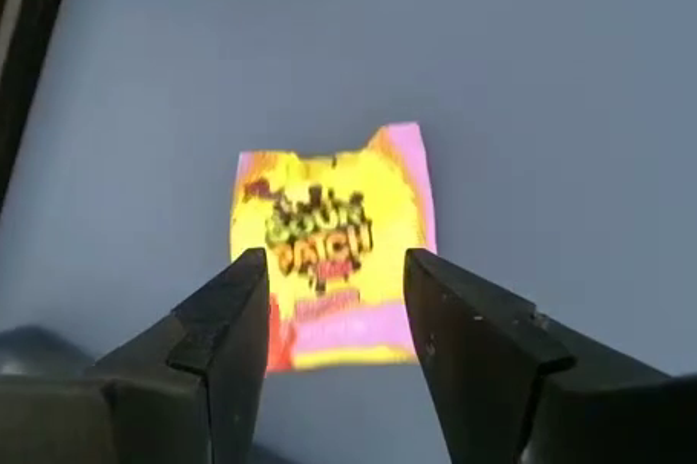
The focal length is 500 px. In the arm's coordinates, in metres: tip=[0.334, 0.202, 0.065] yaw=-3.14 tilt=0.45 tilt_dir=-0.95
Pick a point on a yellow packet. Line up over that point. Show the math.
Yellow packet: at (337, 210)
Spot straight below the gripper: (373, 252)
Error right in the image ≈ -0.012 m
Error up in the image ≈ 0.014 m
Image right, in the arm's axes = (cos(yaw), sin(yaw)) = (cos(-3.14), sin(-3.14)) = (-1.000, -0.002)
Image up, in the arm's axes = (-sin(yaw), cos(yaw)) = (0.002, -1.000)
Move = error right × image right + error up × image up = -0.012 × (-1.000, -0.002) + 0.014 × (0.002, -1.000) = (0.012, -0.014) m
Goal = tip + move = (0.334, 0.202) + (0.012, -0.014) = (0.346, 0.188) m
Distance to move = √(0.012² + (-0.014)²) = 0.018 m
Lined up before the move (within 0.02 m)? 0.018 < 0.02, so yes
